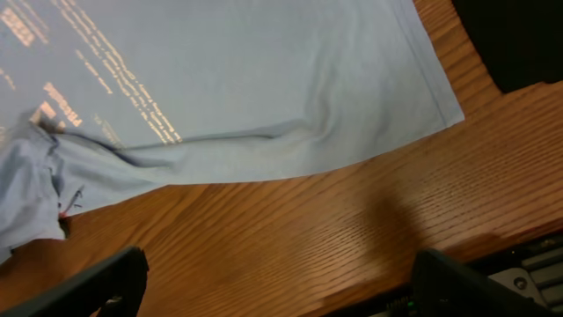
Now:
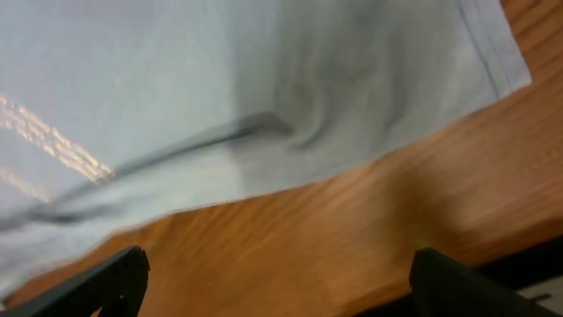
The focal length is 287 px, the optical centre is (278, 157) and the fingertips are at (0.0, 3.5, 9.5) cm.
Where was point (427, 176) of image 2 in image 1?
[398, 181]
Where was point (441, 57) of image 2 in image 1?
[410, 96]
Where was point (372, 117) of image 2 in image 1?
[366, 129]
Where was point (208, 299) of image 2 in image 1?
[211, 272]
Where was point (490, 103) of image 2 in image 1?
[440, 130]
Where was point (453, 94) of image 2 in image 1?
[418, 121]
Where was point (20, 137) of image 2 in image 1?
[130, 102]
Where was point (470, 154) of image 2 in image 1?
[428, 168]
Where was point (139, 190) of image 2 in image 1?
[195, 156]
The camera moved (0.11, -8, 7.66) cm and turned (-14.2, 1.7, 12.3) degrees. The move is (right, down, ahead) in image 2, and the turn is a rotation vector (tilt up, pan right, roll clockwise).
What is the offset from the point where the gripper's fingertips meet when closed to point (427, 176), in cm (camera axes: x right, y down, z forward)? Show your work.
Match in image 1: (398, 181)
Lens distortion: small
Without the rotation = (398, 181) rotated by (14.2, -1.7, -12.3) degrees = (385, 84)
Parallax in y = 84 - 176 = -92 px
Pixels from centre = 84 - 157 = -73 px
Depth = (focal length * move down - pixels from centre * move ahead) / parallax = (287 * (-8) - (-73) * 7.66) / (-92) = (-2296 - (-559.18)) / (-92) = -1736.82 / (-92) = 18.9 cm
Right of the camera = (x - centre x) * depth / focal length = (427 - 278) * 18.9 / 287 = 9.8 cm
Down from the camera = (y - centre y) * depth / focal length = (176 - 157) * 18.9 / 287 = 1.3 cm
From the fingertips = (right, down, depth) - fingertips = (9.8, 1.3, 18.9) - (0.0, 3.5, 9.5) = (9.8, -2.2, 9.4) cm
Between the fingers? no
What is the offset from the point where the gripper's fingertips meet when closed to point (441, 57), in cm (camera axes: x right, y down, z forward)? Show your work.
Match in image 1: (410, 96)
Lens distortion: small
Without the rotation = (410, 96) rotated by (14.2, -1.7, -12.3) degrees = (387, -12)
Parallax in y = -12 - 57 = -69 px
Pixels from centre = -12 - 157 = -169 px
Depth = (focal length * move down - pixels from centre * move ahead) / parallax = (287 * (-8) - (-169) * 7.66) / (-69) = (-2296 - (-1294.54)) / (-69) = -1001.46 / (-69) = 14.5 cm
Right of the camera = (x - centre x) * depth / focal length = (441 - 278) * 14.5 / 287 = 8.2 cm
Down from the camera = (y - centre y) * depth / focal length = (57 - 157) * 14.5 / 287 = -5.1 cm
From the fingertips = (right, down, depth) - fingertips = (8.2, -5.1, 14.5) - (0.0, 3.5, 9.5) = (8.2, -8.6, 5.0) cm
Between the fingers? no
